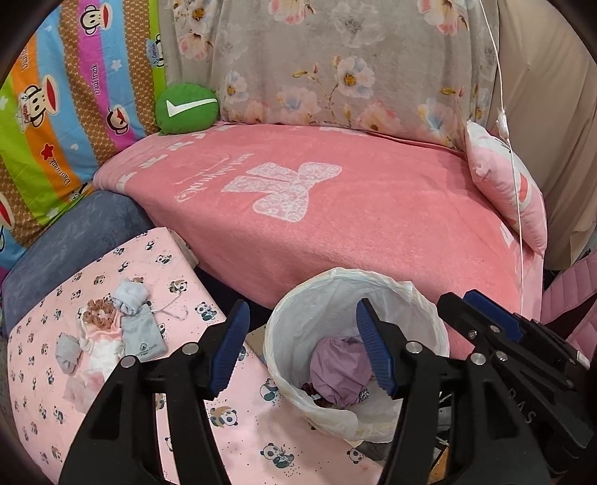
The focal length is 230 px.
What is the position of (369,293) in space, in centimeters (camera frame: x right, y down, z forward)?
(10.9, 8.1, 36.8)

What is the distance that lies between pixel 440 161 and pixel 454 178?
12.6 centimetres

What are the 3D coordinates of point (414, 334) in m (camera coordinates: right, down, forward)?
(0.176, 0.143, 0.316)

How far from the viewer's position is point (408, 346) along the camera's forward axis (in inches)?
2.97

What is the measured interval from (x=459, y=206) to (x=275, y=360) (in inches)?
19.96

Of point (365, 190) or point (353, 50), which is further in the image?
point (353, 50)

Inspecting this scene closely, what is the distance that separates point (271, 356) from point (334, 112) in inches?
35.40

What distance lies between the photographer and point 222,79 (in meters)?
0.862

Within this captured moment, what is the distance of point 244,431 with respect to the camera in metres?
0.191

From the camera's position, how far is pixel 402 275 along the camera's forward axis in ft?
1.090

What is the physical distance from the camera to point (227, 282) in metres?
0.547

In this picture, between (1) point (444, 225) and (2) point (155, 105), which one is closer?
(1) point (444, 225)

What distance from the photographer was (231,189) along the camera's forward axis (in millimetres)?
487

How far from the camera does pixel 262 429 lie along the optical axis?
0.194 metres

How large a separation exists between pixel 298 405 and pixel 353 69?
95.2cm

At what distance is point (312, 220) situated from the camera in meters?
0.411
